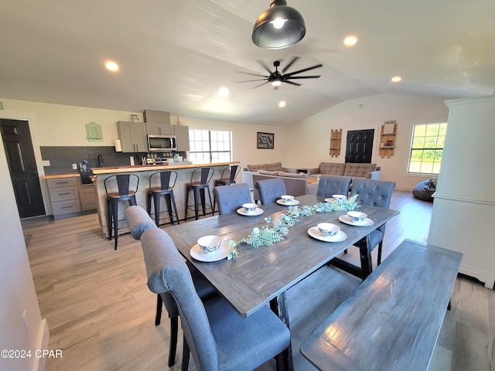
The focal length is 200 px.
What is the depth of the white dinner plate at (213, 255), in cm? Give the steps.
Endpoints: (190, 255), (230, 249)
Physical size ≈ 23.6 cm
Size in the image = √((230 - 190)² + (255 - 249)²) = 40 px
Depth = focal length · physical size / size in the image = 200 · 23.6 / 40 = 118.0 cm
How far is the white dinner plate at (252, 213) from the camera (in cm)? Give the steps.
Endpoints: (236, 212), (263, 212)
Physical size ≈ 26.1 cm
Size in the image = 263 - 236 = 27 px
Depth = focal length · physical size / size in the image = 200 · 26.1 / 27 = 193.3 cm
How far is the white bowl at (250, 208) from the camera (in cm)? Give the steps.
Endpoints: (242, 207), (257, 207)
Physical size ≈ 14.0 cm
Size in the image = 257 - 242 = 15 px
Depth = focal length · physical size / size in the image = 200 · 14.0 / 15 = 186.7 cm
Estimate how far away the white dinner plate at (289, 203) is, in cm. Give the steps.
Endpoints: (276, 202), (299, 203)
Physical size ≈ 25.7 cm
Size in the image = √((299 - 276)² + (203 - 202)²) = 23 px
Depth = focal length · physical size / size in the image = 200 · 25.7 / 23 = 223.5 cm
